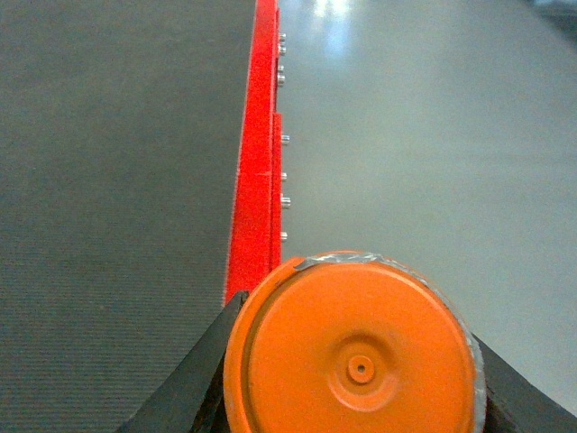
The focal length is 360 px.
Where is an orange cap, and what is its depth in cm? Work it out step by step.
Pixel: (345, 343)
Edge pixels: (229, 342), (470, 342)
Size in pixels = 470 - 229 = 241 px
Real size ≈ 4.3 cm
Depth = focal length · real size / size in pixels = 360 · 4.3 / 241 = 6.4 cm
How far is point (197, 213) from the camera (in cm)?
29.4
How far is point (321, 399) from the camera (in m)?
0.06
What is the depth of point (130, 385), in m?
0.21
